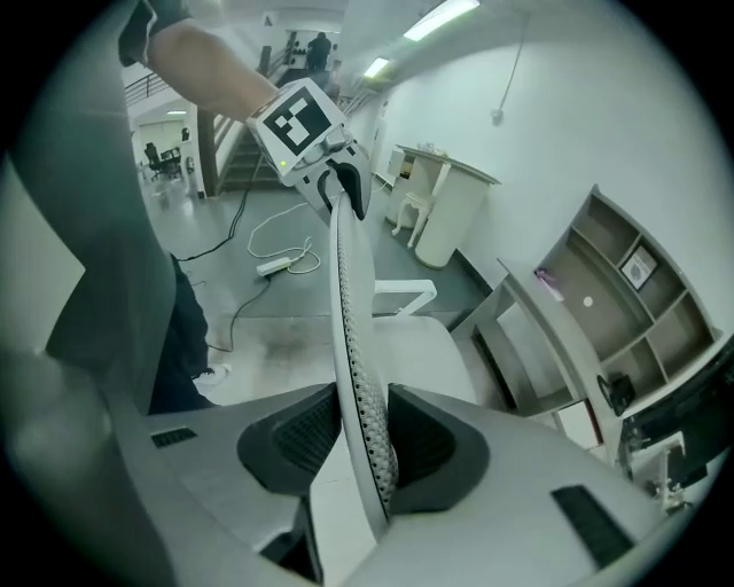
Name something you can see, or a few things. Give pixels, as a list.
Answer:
- backrest [351, 334]

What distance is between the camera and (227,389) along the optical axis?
684mm

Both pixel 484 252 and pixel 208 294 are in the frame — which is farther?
pixel 484 252

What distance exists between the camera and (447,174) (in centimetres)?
92.0

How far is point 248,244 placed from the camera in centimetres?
103.3

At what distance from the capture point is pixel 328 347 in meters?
0.940

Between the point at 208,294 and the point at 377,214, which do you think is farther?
the point at 377,214

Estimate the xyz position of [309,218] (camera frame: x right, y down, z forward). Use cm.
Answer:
(-52.0, -72.5, 141.2)

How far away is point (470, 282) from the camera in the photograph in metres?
1.275

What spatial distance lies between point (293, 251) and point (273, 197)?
1.164m

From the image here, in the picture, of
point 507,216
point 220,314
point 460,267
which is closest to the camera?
point 220,314

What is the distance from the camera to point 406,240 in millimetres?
1511

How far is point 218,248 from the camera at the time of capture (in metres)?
0.964

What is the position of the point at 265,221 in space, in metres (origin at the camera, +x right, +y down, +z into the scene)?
(-0.862, -0.660, 1.265)

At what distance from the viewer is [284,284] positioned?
86.6 centimetres

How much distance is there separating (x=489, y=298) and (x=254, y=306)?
120.6 cm

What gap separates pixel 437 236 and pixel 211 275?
1.497 m

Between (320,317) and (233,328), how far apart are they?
1.464ft
